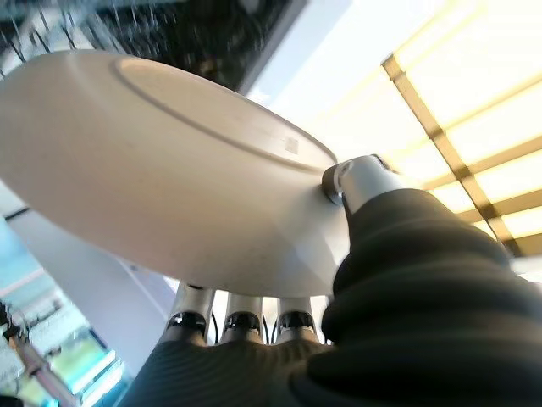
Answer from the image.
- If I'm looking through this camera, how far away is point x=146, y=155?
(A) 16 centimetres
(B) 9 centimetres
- (B)
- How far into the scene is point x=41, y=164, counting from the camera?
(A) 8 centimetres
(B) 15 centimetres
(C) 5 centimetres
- (A)
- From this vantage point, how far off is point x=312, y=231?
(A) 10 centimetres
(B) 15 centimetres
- (A)
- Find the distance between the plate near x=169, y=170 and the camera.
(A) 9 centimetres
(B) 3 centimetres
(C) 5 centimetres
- (A)
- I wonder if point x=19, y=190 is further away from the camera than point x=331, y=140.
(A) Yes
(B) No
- (B)
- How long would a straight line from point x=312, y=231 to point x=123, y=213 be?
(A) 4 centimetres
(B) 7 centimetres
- (B)
